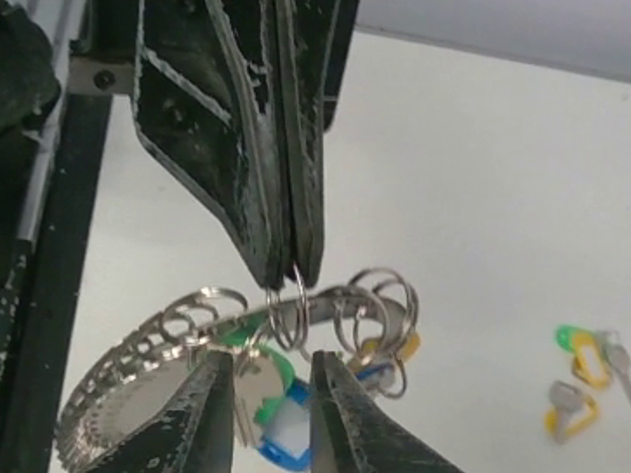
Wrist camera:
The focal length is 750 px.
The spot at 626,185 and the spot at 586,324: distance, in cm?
approximately 18.0 cm
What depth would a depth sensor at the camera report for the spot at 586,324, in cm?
approximately 63.5 cm
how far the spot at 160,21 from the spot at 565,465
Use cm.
approximately 48.2 cm
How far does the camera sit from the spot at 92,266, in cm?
approximately 54.8 cm
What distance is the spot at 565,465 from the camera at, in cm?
approximately 55.6 cm
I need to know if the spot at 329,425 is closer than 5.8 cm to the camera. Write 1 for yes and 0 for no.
0
